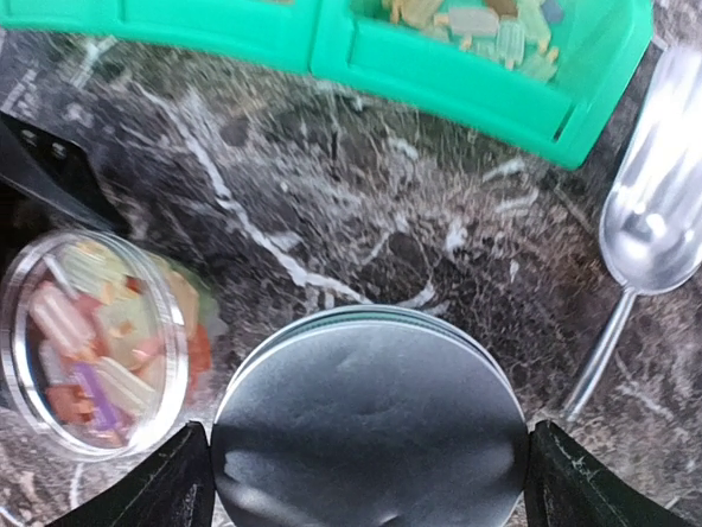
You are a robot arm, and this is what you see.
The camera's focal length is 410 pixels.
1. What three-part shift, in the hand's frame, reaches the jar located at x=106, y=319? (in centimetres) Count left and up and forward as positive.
9.3, 1.0, 3.6
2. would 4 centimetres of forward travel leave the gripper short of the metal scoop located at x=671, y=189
yes
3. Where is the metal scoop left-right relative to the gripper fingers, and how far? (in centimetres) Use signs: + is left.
-12.8
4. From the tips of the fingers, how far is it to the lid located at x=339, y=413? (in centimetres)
1.4
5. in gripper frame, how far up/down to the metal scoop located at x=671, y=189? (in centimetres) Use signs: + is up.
4.8
